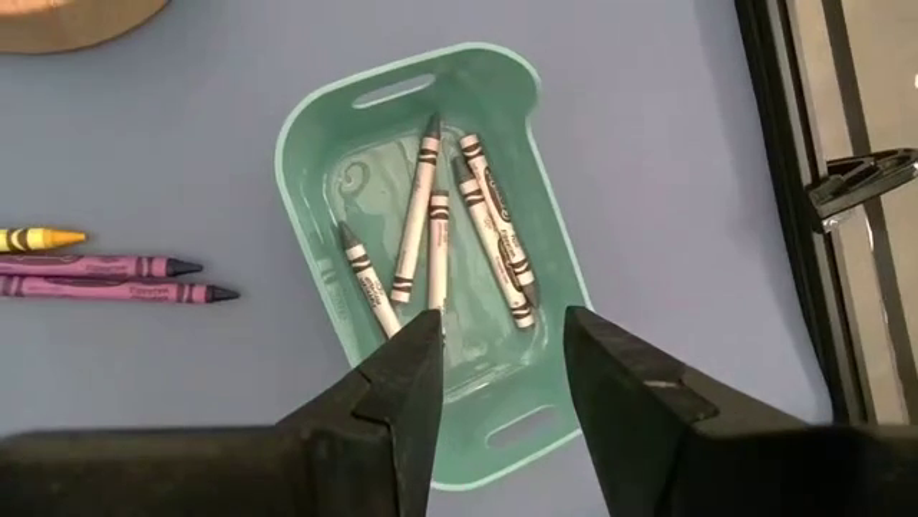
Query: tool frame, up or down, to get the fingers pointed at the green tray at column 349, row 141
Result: up
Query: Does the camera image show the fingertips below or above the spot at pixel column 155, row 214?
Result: below
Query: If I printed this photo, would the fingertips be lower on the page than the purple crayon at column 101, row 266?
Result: yes
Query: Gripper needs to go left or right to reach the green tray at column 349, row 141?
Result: left
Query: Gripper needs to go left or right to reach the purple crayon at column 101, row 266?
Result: left
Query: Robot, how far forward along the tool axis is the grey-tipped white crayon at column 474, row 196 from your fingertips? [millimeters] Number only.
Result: 129
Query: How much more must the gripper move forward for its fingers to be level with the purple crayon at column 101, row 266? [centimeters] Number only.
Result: 8.2
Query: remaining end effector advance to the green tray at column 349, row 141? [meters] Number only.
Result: 0.123
